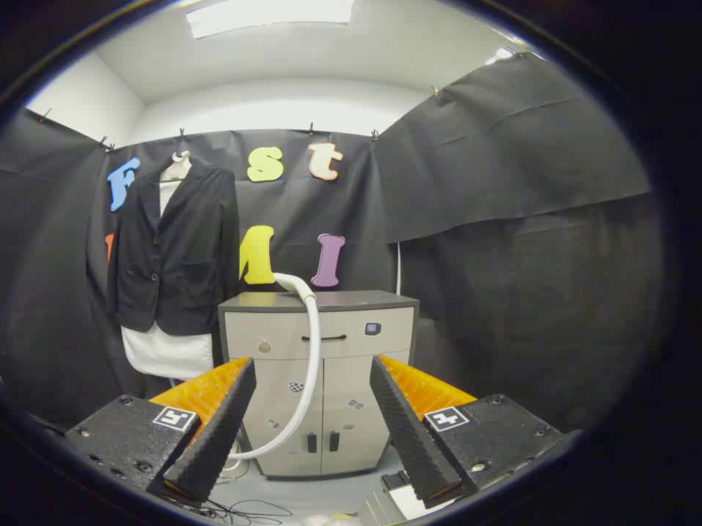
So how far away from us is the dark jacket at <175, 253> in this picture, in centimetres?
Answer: 55 cm
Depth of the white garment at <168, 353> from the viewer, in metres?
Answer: 0.49 m
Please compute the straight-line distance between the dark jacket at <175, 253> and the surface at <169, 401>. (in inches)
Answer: 25 in
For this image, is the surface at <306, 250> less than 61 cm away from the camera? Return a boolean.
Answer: false
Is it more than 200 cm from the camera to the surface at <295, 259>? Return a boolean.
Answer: false
